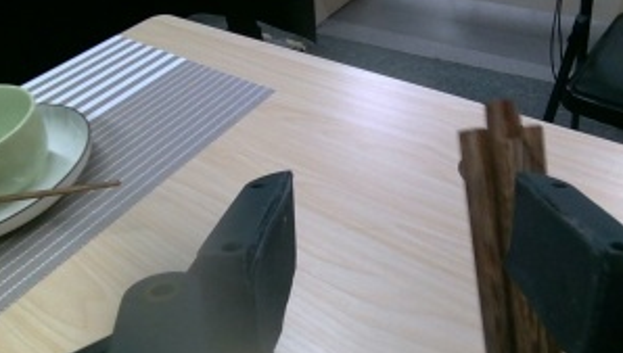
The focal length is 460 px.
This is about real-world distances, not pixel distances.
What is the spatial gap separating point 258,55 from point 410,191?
294 millimetres

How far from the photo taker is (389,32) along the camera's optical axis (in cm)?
187.9

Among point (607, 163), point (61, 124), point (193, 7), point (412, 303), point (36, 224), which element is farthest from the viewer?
point (193, 7)

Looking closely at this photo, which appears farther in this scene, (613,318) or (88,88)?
(88,88)

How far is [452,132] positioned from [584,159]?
0.116 m

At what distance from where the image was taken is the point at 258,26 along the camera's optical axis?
1784mm

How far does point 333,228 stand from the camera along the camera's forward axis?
359 mm

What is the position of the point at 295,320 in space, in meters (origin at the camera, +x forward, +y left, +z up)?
(0.308, 0.010, -0.097)

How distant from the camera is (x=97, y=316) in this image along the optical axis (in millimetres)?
339

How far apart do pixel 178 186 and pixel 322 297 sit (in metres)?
0.181

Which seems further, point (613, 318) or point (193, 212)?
point (193, 212)

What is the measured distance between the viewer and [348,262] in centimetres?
33.4

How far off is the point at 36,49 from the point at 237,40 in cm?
110.3

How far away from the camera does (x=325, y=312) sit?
30.9 cm

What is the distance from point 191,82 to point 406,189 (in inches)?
11.89

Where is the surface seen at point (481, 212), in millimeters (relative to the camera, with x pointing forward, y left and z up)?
(98, -38, -8)

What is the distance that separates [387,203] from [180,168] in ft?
0.657

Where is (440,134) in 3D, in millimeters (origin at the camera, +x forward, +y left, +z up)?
(415, -121, 39)

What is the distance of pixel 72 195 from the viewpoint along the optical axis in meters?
0.436

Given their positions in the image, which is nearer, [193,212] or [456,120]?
[193,212]

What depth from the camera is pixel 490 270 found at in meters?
0.099

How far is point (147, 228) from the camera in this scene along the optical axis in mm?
391

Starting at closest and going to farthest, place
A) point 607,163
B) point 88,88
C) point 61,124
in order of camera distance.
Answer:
point 607,163
point 61,124
point 88,88
